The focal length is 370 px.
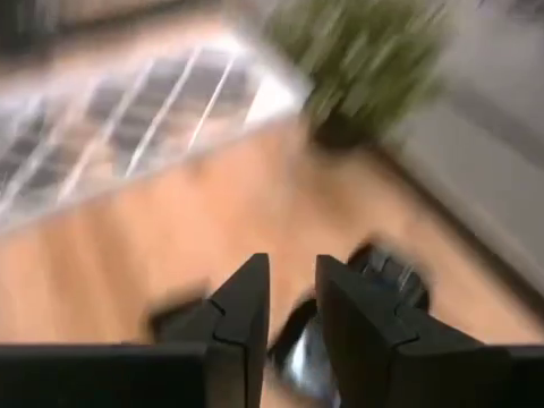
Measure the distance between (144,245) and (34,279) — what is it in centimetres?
10.3

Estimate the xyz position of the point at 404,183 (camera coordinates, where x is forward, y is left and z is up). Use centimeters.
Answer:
(42.8, -15.1, 2.4)

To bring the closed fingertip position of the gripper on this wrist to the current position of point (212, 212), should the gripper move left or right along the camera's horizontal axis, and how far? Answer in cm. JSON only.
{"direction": "left", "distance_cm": 6.9}

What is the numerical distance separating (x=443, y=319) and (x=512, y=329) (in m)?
0.07

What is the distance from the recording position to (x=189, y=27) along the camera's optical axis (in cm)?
53.1

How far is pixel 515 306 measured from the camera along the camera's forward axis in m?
0.36

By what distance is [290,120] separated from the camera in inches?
18.12

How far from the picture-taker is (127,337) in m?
0.32

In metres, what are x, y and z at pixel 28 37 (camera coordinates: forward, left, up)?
(0.491, 0.335, 0.229)

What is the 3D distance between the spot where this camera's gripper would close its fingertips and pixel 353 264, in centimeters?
26.1

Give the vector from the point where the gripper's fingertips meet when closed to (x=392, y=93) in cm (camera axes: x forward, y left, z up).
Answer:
(22.3, -10.1, 11.8)

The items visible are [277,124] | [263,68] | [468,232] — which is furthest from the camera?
[263,68]

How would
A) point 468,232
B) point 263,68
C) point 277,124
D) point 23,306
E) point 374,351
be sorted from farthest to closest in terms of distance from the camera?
1. point 263,68
2. point 277,124
3. point 468,232
4. point 23,306
5. point 374,351

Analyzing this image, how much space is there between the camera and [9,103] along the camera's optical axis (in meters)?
0.43

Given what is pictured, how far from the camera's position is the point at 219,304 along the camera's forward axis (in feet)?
0.24

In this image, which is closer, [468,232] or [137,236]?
[137,236]

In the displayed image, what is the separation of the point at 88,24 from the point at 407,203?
0.50 m

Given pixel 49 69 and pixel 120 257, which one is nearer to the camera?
pixel 120 257

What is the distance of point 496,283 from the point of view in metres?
0.38

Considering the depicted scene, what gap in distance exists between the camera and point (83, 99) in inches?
17.54

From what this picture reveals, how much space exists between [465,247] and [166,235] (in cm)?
31.2

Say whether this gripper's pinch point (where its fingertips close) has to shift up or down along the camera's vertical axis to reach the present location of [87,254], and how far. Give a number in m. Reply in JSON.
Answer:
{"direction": "down", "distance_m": 0.030}

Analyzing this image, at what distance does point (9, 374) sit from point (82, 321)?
0.33m

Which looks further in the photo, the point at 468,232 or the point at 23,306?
the point at 468,232

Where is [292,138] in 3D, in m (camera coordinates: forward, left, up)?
(0.446, -0.025, 0.079)

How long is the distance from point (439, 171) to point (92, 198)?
1.292 ft

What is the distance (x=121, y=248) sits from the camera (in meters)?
0.36
